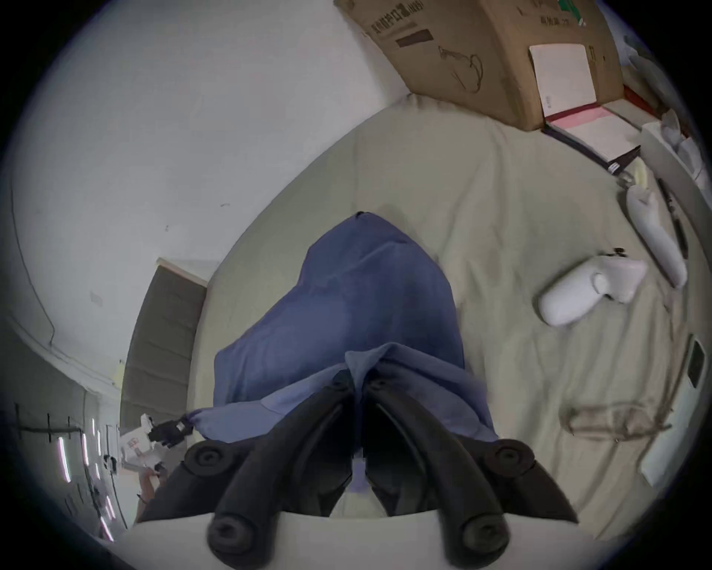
In this picture, how far from the camera is the surface at (191, 353)?
Close to 0.86 meters.
In this picture, how far from the camera is the surface at (463, 222)?
Close to 0.24 meters.
In this picture, how far from the camera is the surface at (443, 230)?
Close to 0.26 meters.
